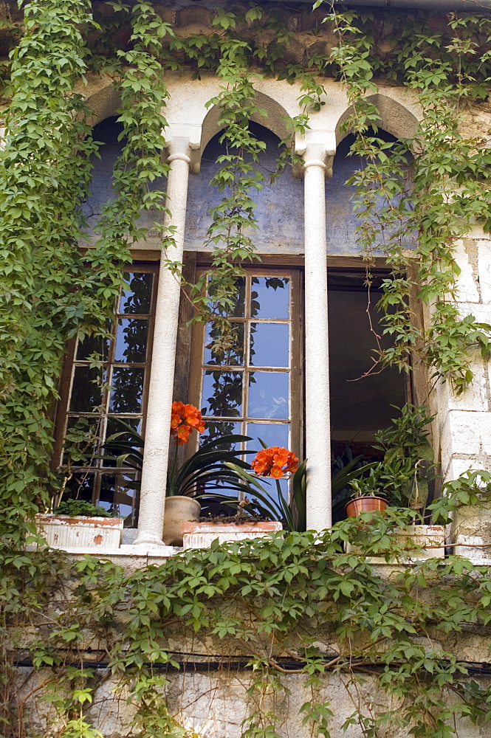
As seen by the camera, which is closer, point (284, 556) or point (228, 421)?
point (284, 556)

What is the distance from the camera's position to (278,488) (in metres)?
5.11

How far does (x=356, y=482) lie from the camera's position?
4.92 metres

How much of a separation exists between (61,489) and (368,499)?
1.55 m

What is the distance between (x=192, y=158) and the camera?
19.3 ft

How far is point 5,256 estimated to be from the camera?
15.6 ft

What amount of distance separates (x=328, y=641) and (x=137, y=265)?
2784 millimetres

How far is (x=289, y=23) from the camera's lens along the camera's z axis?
5.98 metres

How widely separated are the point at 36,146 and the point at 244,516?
2.22m

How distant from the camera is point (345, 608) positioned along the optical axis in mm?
4332

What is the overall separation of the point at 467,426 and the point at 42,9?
327 cm

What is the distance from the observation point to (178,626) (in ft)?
14.4

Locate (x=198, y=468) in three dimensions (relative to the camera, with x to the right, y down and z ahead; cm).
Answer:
(-26, 55, 532)

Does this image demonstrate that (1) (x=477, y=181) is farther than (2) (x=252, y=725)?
Yes

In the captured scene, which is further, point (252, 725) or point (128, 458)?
point (128, 458)

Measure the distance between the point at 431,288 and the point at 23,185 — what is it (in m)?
2.25

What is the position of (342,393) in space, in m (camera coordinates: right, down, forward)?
(1.01, 0.26, 10.02)

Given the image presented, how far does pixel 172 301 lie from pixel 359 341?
4.00 metres

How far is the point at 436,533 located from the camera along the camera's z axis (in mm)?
4688

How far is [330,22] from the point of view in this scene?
19.5 ft

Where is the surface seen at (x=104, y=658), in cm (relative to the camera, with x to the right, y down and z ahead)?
(-63, 129, 430)
